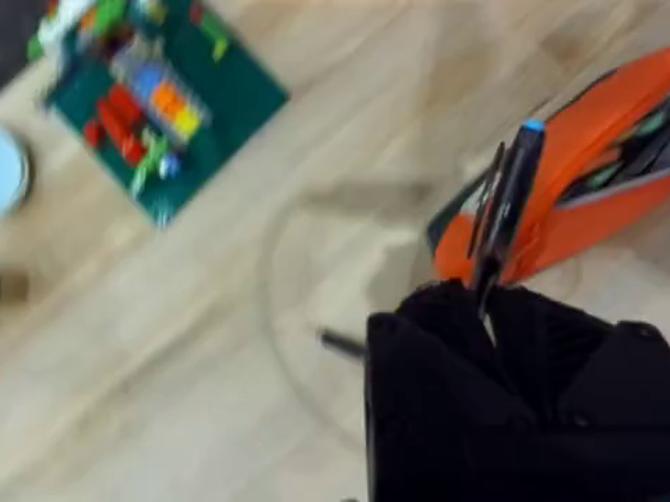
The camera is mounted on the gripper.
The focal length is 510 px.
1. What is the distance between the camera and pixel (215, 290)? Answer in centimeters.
45.0
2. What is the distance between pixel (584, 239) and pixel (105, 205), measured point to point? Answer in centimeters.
39.9
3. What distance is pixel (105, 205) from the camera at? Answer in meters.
0.464
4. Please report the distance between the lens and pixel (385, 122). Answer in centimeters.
43.2
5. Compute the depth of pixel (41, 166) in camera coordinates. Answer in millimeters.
473
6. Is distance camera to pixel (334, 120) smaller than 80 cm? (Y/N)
Y
